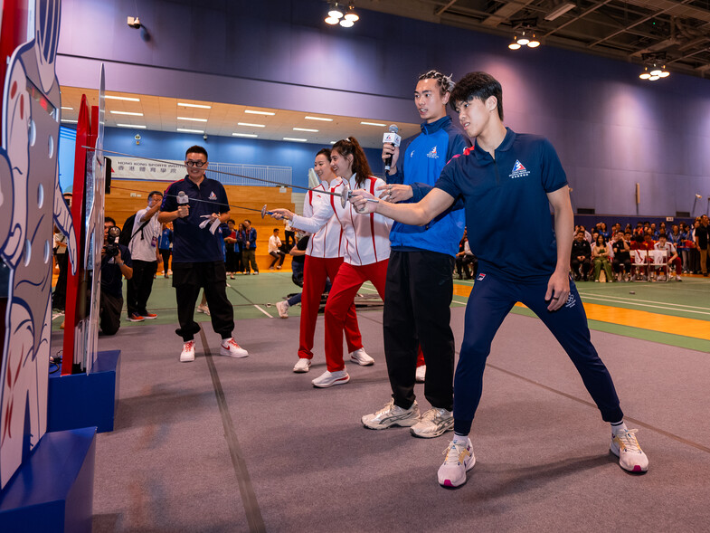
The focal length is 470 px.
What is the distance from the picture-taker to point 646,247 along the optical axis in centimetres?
1296

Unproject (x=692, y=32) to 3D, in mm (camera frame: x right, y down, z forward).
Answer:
(12195, -8467, 16794)

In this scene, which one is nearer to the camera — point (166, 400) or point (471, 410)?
point (471, 410)

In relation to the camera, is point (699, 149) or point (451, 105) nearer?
point (451, 105)

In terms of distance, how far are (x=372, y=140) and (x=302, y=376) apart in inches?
698

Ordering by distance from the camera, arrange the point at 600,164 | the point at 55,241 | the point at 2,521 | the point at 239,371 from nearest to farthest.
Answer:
1. the point at 2,521
2. the point at 239,371
3. the point at 55,241
4. the point at 600,164

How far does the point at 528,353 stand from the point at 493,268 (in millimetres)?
2415

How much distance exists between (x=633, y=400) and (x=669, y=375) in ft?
2.58

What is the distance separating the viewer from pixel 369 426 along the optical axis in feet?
8.22

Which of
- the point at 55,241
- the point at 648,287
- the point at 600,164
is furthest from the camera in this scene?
the point at 600,164

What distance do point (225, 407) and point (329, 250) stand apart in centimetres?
145

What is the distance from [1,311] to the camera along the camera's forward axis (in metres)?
1.17

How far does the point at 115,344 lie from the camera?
4665 mm

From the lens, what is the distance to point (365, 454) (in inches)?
85.9

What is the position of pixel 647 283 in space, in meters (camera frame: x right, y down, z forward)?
(7.39, 0.44, 11.78)

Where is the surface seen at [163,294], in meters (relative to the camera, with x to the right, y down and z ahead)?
(-3.83, 0.56, 9.47)

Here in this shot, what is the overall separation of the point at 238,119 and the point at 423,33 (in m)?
7.20

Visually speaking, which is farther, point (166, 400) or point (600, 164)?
point (600, 164)

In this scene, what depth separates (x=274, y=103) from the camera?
14.7 m

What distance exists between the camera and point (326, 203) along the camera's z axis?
143 inches

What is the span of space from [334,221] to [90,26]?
12.9m

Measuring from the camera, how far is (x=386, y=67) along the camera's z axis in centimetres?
1565

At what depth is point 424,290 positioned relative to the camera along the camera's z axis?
2418 mm
